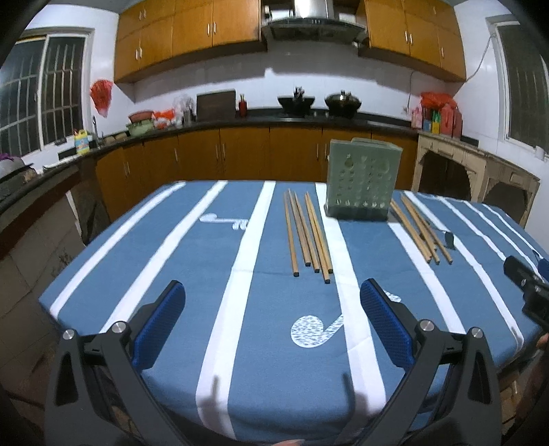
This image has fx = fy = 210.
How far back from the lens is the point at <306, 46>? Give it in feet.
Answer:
roughly 4.8 feet
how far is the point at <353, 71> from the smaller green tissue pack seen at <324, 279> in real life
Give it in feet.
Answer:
no smaller green tissue pack in view
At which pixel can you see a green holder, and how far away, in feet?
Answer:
<362, 178>, 1.1 feet
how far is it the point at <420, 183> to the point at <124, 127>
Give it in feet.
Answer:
roughly 10.2 feet
